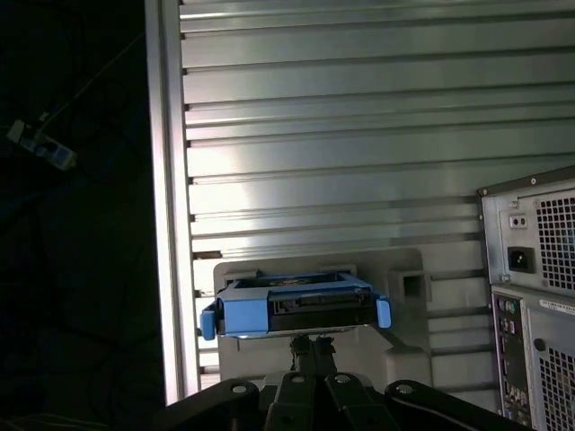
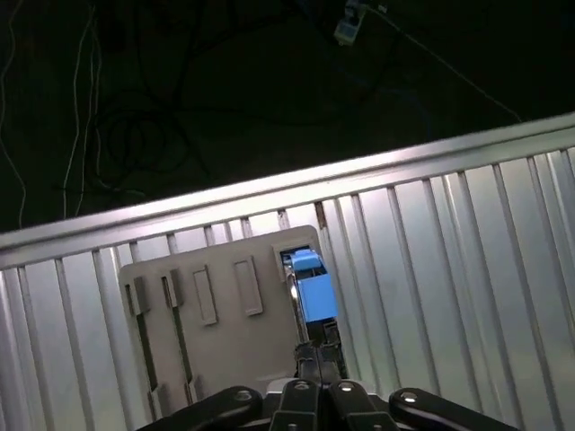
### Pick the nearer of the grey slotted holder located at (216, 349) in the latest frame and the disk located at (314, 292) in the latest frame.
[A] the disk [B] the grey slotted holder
[A] the disk

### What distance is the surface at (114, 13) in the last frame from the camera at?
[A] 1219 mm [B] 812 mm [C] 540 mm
[A] 1219 mm

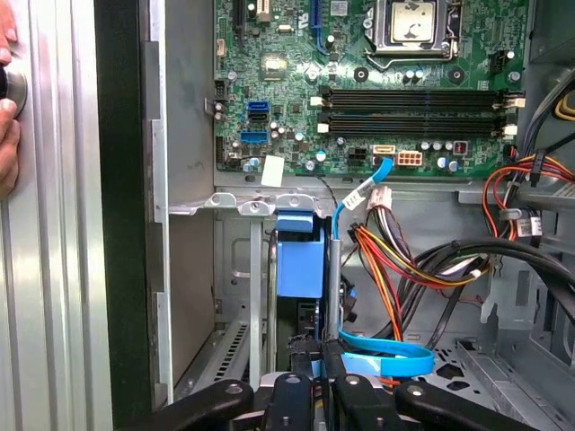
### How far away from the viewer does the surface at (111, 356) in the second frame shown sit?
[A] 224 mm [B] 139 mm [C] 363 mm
[C] 363 mm

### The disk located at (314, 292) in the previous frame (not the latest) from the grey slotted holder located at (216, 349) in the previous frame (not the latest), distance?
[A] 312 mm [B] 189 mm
[B] 189 mm

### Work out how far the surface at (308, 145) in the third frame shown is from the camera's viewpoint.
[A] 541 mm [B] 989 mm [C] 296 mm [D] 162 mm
[C] 296 mm

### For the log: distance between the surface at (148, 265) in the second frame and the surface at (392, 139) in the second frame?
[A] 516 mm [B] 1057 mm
[B] 1057 mm

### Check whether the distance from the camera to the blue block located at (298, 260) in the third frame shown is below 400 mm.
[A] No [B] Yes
[B] Yes

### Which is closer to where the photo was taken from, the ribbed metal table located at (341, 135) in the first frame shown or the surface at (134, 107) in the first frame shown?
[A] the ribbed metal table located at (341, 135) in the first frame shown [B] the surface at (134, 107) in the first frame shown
[A] the ribbed metal table located at (341, 135) in the first frame shown

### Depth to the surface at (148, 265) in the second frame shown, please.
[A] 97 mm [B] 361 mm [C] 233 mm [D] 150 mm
[B] 361 mm

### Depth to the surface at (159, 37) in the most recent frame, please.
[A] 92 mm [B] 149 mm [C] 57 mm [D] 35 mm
[B] 149 mm

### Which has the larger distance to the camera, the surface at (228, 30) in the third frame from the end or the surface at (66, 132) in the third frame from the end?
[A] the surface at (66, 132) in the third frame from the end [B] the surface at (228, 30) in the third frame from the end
[A] the surface at (66, 132) in the third frame from the end

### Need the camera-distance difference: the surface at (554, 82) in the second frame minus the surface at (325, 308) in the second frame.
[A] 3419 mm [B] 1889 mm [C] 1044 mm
[C] 1044 mm

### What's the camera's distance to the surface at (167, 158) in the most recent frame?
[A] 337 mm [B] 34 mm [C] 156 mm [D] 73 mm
[C] 156 mm

